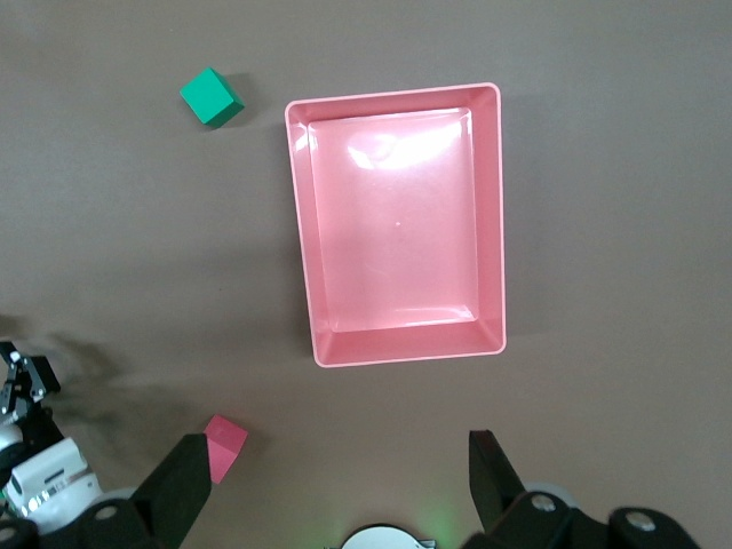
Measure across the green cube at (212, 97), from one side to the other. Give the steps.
Actual size ≈ 5.4 cm
Opposite edges: (195, 111), (229, 85)
Apparent size = sqrt((229 - 195)^2 + (111 - 85)^2) = 43 px
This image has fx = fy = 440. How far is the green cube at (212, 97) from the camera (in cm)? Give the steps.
Depth = focal length * actual size / apparent size = 440 * 5.4 / 43 = 55.3 cm
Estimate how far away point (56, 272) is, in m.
0.639
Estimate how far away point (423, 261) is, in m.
0.626
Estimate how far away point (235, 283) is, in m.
0.639
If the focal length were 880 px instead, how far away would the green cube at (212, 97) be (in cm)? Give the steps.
Depth = focal length * actual size / apparent size = 880 * 5.4 / 43 = 110.5 cm
